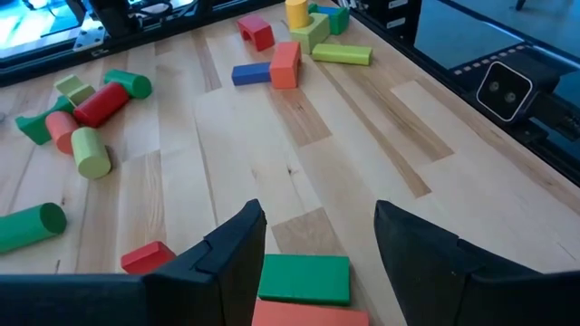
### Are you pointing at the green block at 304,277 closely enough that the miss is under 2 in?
No.

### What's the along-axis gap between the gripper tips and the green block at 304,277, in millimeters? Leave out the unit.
62

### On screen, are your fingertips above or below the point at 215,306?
Above.

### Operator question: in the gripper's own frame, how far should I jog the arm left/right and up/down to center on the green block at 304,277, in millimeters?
left 2 / down 82

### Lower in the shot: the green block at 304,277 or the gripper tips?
The green block at 304,277.

